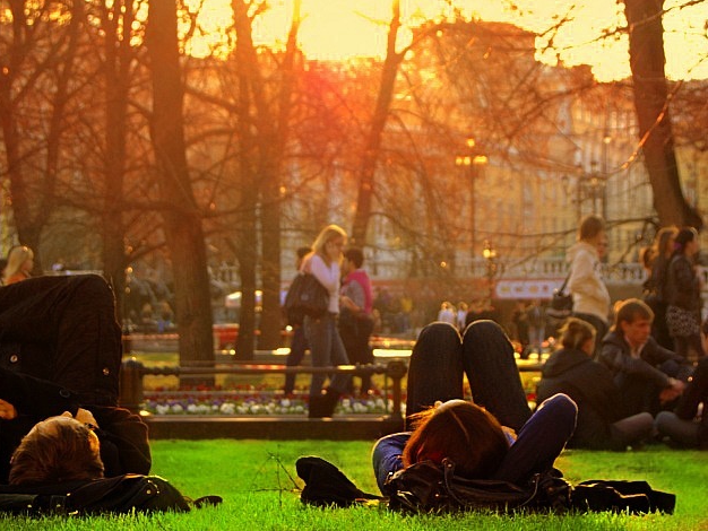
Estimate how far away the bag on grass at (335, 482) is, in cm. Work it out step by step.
Edge pixels: (299, 495), (383, 498)
True size: about 38.6 cm
Size in the image = sqrt((383 - 299)^2 + (498 - 495)^2) = 84 px
Focal length: about 1630 px
Distance = focal length * true size / size in the image = 1630 * 38.6 / 84 = 749.0 cm
